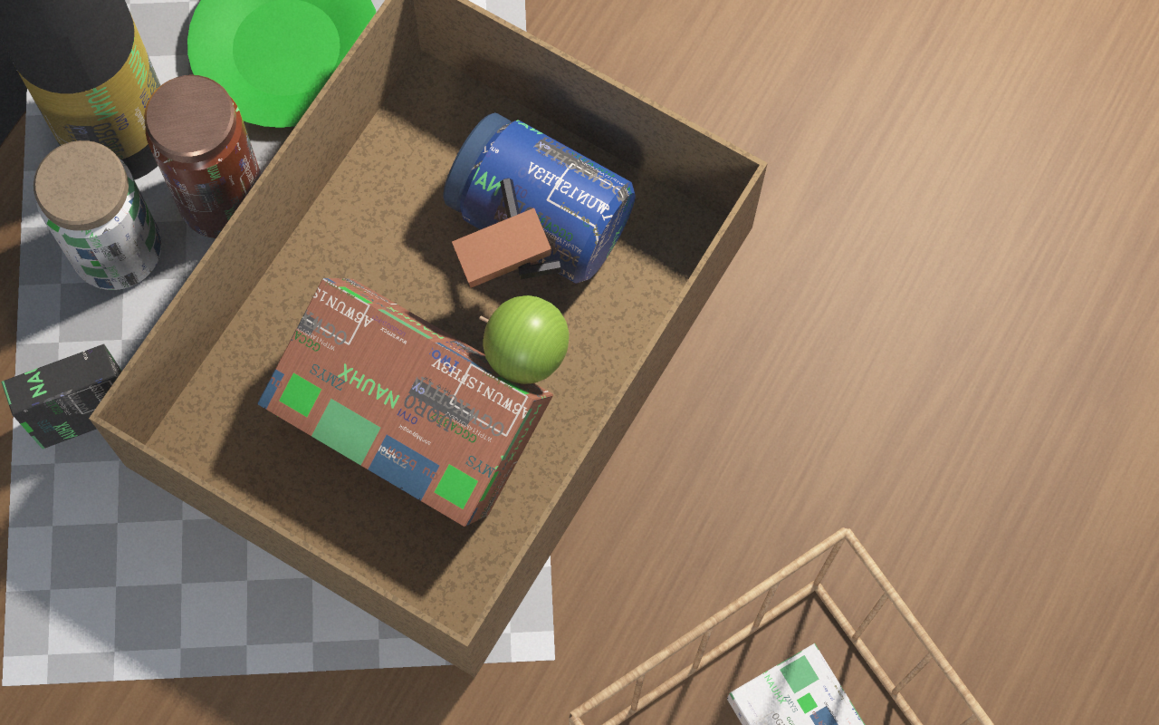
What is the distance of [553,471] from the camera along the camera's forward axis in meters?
1.46

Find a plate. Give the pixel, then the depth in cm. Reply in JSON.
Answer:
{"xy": [273, 51], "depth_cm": 156.9}

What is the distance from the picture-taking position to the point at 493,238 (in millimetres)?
1394

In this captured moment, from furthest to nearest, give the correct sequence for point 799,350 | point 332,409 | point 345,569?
point 799,350 → point 332,409 → point 345,569

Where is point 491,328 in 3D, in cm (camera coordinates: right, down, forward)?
(-6.0, -2.3, 137.6)

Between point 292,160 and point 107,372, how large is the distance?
7.83 inches

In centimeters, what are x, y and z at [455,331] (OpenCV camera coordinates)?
(-9.2, -2.3, 149.8)

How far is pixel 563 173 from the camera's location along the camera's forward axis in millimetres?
1449

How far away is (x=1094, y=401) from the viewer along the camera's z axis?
4.884 ft

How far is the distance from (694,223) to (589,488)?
225mm

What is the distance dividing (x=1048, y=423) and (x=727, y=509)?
0.813 ft

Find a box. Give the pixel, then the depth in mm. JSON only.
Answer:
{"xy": [404, 400], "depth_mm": 1395}

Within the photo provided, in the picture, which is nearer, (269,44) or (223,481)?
(223,481)

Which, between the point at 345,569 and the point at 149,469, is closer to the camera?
the point at 345,569

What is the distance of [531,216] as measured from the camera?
139.5cm

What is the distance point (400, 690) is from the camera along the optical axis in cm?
141.6

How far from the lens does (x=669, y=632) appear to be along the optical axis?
1431mm

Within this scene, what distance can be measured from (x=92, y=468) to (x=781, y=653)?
0.52 meters

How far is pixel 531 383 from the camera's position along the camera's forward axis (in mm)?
1435
